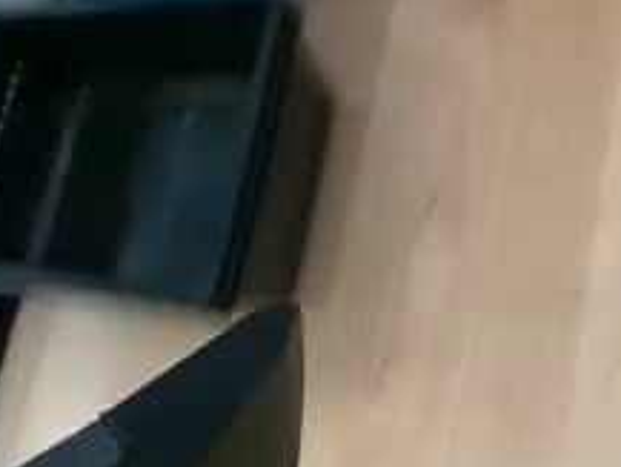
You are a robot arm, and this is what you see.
Q: Camera distance of the spot at (264,348) in centimetres? No need to be exact. Digits only.
A: 9
Q: From this vantage point, how far off is the spot at (553,55) in centimetres? No need to be exact. Digits only.
A: 32
Q: Does the spot at (153,190) or the spot at (384,253) sit farther from the camera?
A: spot at (153,190)
Q: If I'm looking through this camera, how far away is the spot at (4,279) in centimetres? No need to be exact. Digits only.
A: 34
Q: The spot at (542,413) is how far from the camera in centimetres? No need to be exact. Digits only.
A: 29
Q: Where along the depth axis is the spot at (536,207), counting from the camera in centimetres? No need to be exact. Digits only.
A: 31
